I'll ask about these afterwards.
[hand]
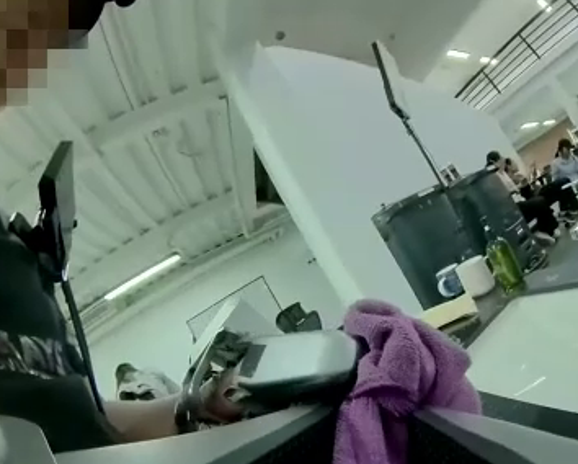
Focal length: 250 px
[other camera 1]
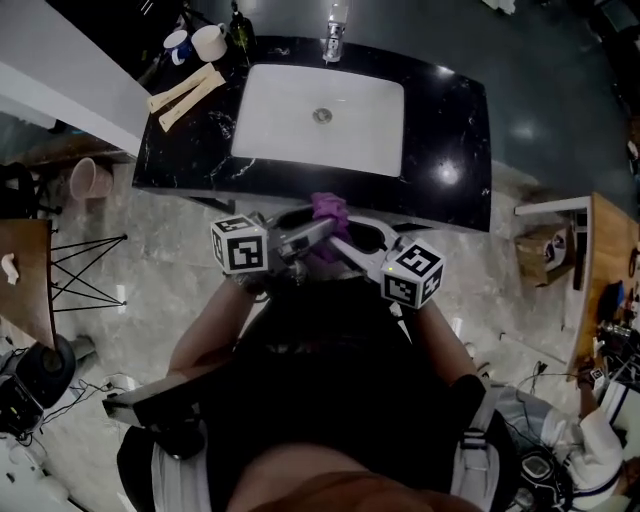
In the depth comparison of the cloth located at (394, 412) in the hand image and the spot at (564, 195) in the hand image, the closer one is the cloth located at (394, 412) in the hand image.
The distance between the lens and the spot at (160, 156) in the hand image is 236.4 cm.
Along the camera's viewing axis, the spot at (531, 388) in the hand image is 15.1 cm out.
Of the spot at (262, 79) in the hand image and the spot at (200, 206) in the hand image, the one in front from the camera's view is the spot at (262, 79) in the hand image.
